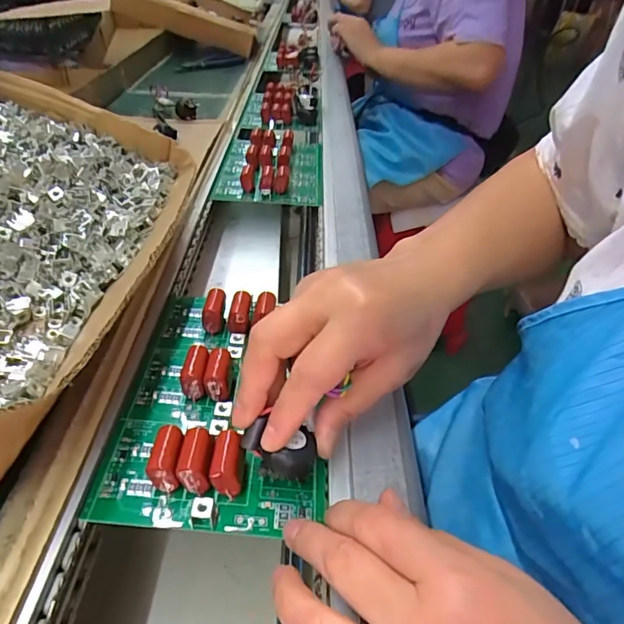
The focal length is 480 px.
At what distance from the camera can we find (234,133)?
0.672m

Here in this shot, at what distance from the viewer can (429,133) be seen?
3.447ft

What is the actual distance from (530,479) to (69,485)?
0.767ft

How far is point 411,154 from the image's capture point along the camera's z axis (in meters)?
1.051

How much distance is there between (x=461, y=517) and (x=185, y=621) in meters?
0.199

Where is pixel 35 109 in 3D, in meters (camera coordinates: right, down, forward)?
(-0.263, -0.192, 0.437)

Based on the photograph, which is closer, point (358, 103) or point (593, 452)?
point (593, 452)

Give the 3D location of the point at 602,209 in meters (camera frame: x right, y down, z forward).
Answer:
(0.186, -0.066, 0.323)

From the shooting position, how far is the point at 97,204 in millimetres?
373

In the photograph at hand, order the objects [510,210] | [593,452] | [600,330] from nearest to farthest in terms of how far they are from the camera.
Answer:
[593,452], [600,330], [510,210]

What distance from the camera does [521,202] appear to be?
14.23 inches

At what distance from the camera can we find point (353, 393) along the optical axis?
254mm

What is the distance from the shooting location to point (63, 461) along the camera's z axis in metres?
0.246

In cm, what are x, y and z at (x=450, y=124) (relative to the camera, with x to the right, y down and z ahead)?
(29.5, -40.6, 105.6)

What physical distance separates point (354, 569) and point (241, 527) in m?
0.074

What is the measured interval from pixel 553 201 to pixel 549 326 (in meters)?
0.127

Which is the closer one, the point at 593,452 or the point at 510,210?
the point at 593,452

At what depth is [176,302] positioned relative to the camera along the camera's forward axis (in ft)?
1.221

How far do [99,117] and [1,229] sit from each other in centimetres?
16.9

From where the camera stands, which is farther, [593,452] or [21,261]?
[21,261]

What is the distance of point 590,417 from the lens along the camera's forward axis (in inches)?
8.98

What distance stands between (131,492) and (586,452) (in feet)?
0.714

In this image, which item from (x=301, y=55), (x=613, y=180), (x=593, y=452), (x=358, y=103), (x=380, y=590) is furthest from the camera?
(x=358, y=103)
